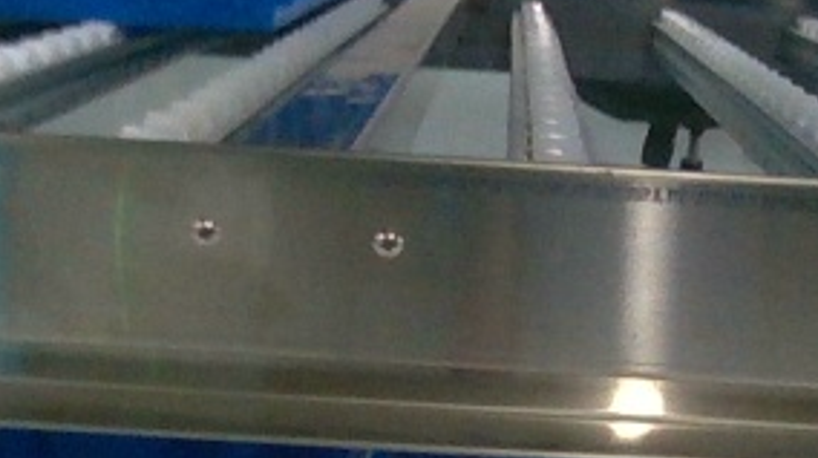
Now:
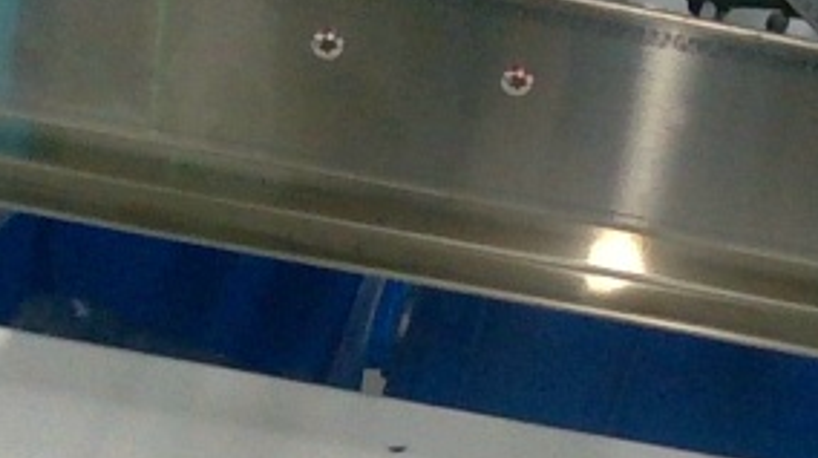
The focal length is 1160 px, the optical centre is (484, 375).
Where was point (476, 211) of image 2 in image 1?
[370, 369]
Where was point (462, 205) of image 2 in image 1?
[355, 365]
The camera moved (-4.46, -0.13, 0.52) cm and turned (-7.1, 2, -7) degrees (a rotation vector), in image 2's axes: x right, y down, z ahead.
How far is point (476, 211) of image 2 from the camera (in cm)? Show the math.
Match in image 1: (370, 369)
Lens distortion: small
Without the rotation = (370, 369) rotated by (7.1, -2, 7) degrees = (338, 208)
Parallax in x = 338 - 476 = -138 px
Pixels from centre = 338 - 484 = -146 px
Depth = (focal length · move right - pixels from centre · move ahead) / parallax = (1160 · (-4.46) - (-146) · 0.52) / (-138) = (-5173.6 - (-75.92)) / (-138) = -5097.68 / (-138) = 36.9 cm
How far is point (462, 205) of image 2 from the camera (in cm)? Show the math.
Match in image 1: (355, 365)
Lens distortion: small
Without the rotation = (355, 365) rotated by (7.1, -2, 7) degrees = (324, 202)
Parallax in x = 324 - 462 = -138 px
Pixels from centre = 324 - 484 = -160 px
Depth = (focal length · move right - pixels from centre · move ahead) / parallax = (1160 · (-4.46) - (-160) · 0.52) / (-138) = (-5173.6 - (-83.2)) / (-138) = -5090.4 / (-138) = 36.9 cm
